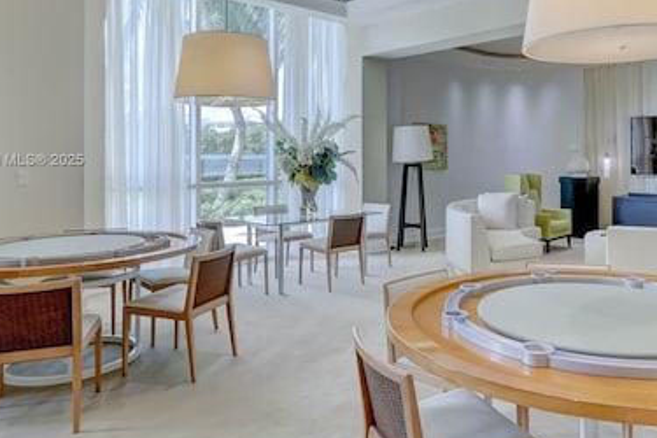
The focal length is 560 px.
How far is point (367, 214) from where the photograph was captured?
5.76 m

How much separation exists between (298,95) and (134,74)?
194 cm

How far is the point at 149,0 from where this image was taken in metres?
5.69

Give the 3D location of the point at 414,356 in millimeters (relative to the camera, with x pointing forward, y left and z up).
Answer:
(1489, -232, -358)

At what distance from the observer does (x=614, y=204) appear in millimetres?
7383

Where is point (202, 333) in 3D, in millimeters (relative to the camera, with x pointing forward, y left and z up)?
(4283, 864, -798)

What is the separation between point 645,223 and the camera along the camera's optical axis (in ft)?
23.0

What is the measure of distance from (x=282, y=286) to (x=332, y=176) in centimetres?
113

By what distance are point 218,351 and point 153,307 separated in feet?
2.08

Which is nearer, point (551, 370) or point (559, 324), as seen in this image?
point (551, 370)

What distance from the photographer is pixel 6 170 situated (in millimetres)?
4465

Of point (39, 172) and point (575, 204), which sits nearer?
point (39, 172)

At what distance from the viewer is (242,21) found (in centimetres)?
645

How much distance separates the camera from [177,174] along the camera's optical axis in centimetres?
605

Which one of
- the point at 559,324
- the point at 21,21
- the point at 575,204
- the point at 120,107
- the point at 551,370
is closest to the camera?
the point at 551,370

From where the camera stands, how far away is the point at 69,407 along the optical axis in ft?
10.4

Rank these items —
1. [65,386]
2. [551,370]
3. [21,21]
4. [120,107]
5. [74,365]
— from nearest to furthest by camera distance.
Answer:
[551,370] < [74,365] < [65,386] < [21,21] < [120,107]

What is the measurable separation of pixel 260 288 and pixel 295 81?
8.75 ft

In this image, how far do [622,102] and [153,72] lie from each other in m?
6.71

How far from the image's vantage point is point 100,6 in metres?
5.41

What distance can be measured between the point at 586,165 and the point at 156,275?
21.1ft

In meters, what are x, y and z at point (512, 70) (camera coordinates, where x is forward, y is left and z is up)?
(8.91, -3.13, 2.52)

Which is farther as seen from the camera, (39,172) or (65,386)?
(39,172)
